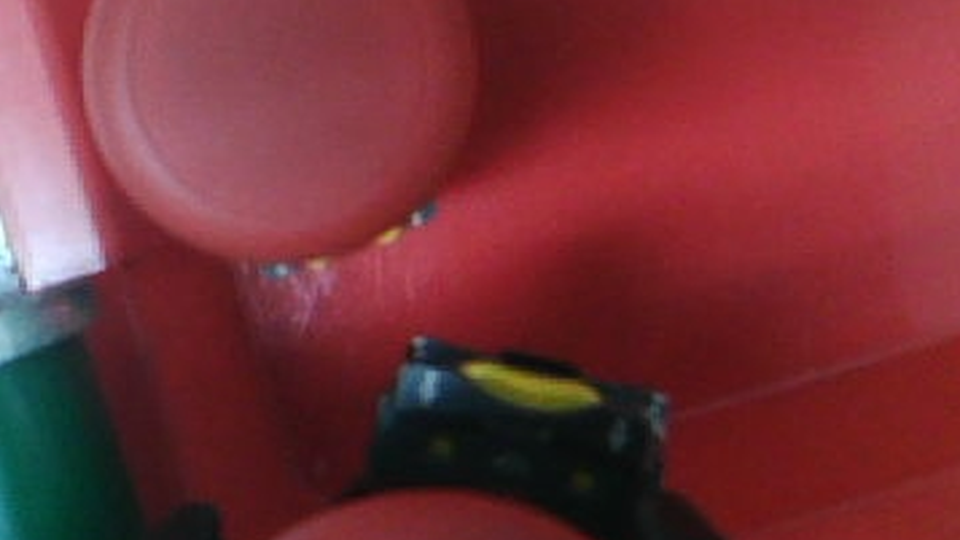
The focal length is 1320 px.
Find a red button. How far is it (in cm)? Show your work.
Pixel: (281, 47)
Opposite edges: (84, 68), (474, 68)
Size in the image = 474 − 84 = 390 px
True size ≈ 3.9 cm
Depth = focal length × true size ÷ size in the image = 1320 × 3.9 ÷ 390 = 13.2 cm
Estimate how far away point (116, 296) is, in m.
0.169
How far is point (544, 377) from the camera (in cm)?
10.4
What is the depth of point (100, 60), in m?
0.132
